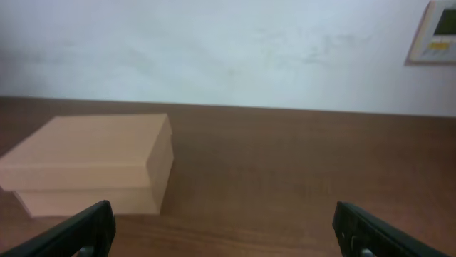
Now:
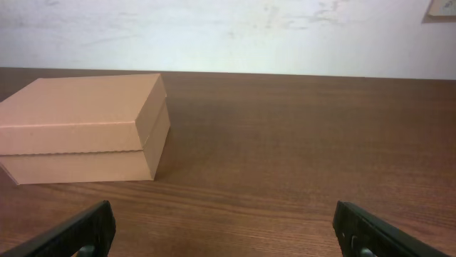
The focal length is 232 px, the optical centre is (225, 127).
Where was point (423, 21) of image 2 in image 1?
[405, 64]
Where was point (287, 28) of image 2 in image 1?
[283, 67]
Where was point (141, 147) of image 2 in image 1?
[149, 185]
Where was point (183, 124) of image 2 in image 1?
[186, 158]
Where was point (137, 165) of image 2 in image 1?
[144, 200]
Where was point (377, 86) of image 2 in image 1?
[367, 122]
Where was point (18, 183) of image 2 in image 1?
[32, 215]
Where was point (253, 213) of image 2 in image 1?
[250, 248]
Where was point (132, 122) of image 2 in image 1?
[143, 164]
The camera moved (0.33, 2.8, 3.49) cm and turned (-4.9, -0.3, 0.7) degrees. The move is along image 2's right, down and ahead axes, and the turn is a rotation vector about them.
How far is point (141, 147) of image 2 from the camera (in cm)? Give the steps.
Match in image 1: (149, 185)
Lens distortion: small
Corrected for the turn = (149, 185) rotated by (4.9, 0.3, -0.7) degrees = (152, 165)
Disparity in y = 165 - 147 = 18 px
Pixels from centre = 165 - 127 = 38 px
Depth = (focal length * move down - pixels from centre * move ahead) / disparity = (232 * 2.8 - 38 * 3.49) / 18 = (649.6 - 132.62) / 18 = 516.98 / 18 = 28.7 cm
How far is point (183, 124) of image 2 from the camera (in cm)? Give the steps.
Match in image 1: (186, 158)
Lens distortion: small
Corrected for the turn = (186, 158) rotated by (4.9, 0.3, -0.7) degrees = (188, 138)
Disparity in y = 138 - 124 = 14 px
Pixels from centre = 138 - 127 = 11 px
Depth = (focal length * move down - pixels from centre * move ahead) / disparity = (232 * 2.8 - 11 * 3.49) / 14 = (649.6 - 38.39) / 14 = 611.21 / 14 = 43.7 cm
